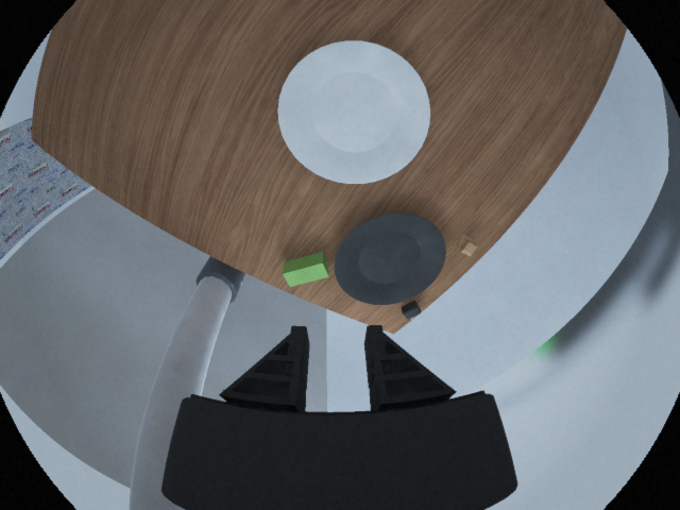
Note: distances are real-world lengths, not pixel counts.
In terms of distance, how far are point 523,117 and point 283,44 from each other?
0.378 meters

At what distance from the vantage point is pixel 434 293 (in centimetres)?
45.6

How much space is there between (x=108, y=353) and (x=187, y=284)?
1.181ft

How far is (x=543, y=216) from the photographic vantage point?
1.256 m

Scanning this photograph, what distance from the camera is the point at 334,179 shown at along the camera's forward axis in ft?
0.958

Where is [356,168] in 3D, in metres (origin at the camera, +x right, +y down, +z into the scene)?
(0.022, -0.116, 0.290)

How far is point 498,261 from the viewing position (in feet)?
4.905

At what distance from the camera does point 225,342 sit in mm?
593

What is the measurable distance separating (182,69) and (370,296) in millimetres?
501

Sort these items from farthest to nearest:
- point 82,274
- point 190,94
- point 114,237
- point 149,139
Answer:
point 114,237, point 82,274, point 149,139, point 190,94

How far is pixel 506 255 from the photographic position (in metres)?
1.462

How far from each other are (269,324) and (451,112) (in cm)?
77.5

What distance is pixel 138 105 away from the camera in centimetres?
20.1

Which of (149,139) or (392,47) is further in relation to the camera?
(149,139)

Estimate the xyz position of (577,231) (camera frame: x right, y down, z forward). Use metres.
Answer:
(2.313, -0.233, 1.342)

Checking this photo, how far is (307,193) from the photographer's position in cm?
32.0

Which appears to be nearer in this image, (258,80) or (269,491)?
(269,491)
